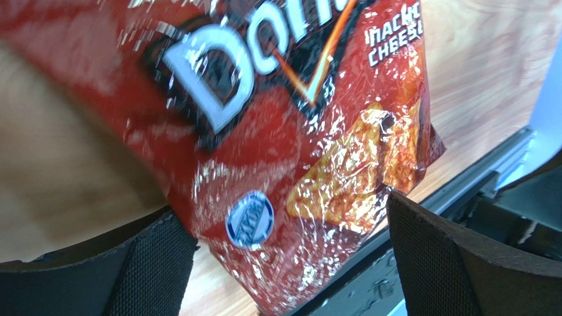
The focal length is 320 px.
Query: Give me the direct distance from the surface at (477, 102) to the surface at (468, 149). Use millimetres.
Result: Approximately 65 millimetres.
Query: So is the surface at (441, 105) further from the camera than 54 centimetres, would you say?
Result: Nope.
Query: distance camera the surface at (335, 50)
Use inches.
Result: Approximately 5.0 inches.
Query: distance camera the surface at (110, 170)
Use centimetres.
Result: Approximately 12.3 centimetres.
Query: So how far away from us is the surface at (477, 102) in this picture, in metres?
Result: Approximately 0.353 metres.
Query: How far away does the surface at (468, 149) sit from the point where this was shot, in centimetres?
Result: Approximately 39.0 centimetres.
